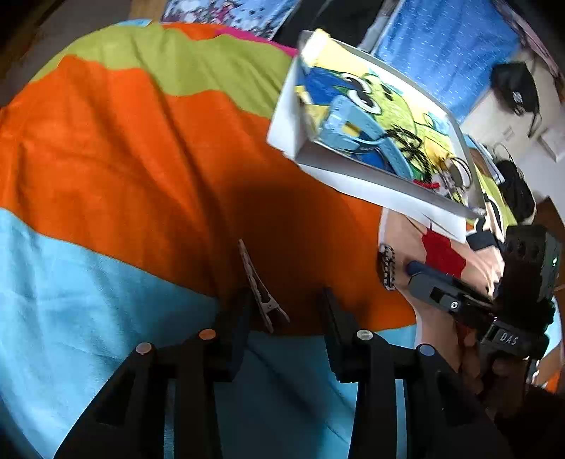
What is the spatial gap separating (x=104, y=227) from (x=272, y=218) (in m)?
0.10

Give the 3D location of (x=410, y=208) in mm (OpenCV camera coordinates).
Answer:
(147, -34, 220)

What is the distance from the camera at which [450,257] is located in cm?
24.6

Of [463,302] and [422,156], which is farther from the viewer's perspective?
[422,156]

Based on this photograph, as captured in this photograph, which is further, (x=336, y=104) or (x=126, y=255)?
(x=336, y=104)

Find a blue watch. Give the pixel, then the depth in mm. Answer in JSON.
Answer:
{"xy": [357, 131], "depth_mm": 208}

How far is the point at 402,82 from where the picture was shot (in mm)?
276

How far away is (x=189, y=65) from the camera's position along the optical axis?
17.6 cm

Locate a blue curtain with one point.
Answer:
[441, 46]

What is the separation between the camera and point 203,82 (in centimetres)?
17.3

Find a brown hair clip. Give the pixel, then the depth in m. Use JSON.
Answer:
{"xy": [260, 290], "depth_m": 0.119}

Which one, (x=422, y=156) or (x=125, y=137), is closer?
(x=125, y=137)

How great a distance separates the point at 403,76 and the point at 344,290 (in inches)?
15.42

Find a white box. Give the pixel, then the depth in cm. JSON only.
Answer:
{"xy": [357, 173], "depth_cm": 18.4}

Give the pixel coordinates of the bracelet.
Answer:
[387, 267]

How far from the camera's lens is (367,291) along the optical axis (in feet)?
0.47

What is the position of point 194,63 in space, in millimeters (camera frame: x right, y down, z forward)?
(-108, -210, 180)

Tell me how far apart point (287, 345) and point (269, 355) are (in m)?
0.01

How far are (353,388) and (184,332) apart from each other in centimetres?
10.0

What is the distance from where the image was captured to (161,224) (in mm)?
106

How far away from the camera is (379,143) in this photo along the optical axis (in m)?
0.18

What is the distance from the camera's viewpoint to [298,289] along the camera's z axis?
0.415ft
